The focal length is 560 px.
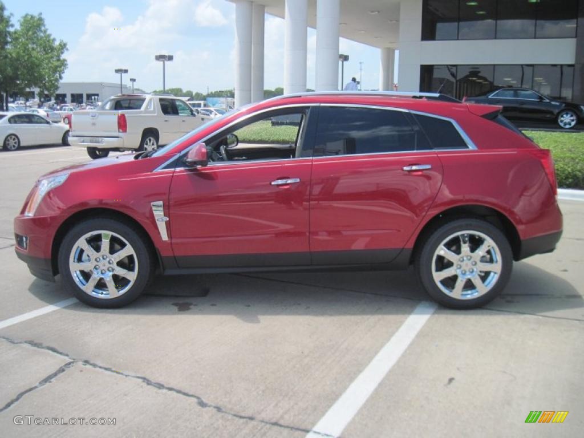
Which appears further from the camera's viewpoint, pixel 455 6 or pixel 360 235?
pixel 455 6

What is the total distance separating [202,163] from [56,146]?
19823mm

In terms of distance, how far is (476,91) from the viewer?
2498 centimetres

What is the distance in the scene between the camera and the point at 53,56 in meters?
46.1

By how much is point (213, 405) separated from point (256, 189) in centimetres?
185

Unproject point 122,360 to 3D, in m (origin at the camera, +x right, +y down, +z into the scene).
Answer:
(-1.15, 0.96, 3.85)

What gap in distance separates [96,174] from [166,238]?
0.81 metres

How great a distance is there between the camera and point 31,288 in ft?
17.5

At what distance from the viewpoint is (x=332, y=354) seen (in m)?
3.93

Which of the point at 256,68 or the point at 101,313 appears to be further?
the point at 256,68

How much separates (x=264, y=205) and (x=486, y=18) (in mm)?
23083

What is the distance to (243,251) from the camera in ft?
15.3

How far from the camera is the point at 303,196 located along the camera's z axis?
14.9 feet

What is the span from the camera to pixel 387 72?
45.3 meters

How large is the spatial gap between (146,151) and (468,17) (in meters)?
22.8

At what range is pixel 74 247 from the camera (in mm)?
4664

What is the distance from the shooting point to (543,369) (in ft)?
12.2

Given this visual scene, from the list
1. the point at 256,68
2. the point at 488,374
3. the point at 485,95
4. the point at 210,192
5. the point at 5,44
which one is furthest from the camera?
the point at 5,44

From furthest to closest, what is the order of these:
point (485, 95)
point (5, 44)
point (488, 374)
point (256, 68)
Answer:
point (5, 44) → point (256, 68) → point (485, 95) → point (488, 374)

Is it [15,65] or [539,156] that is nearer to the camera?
[539,156]

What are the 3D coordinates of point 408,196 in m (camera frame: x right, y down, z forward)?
(0.94, -0.18, 4.57)

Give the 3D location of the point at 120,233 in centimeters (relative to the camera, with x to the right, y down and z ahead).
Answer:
(-140, 12, 461)

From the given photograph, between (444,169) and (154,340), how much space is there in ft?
8.64
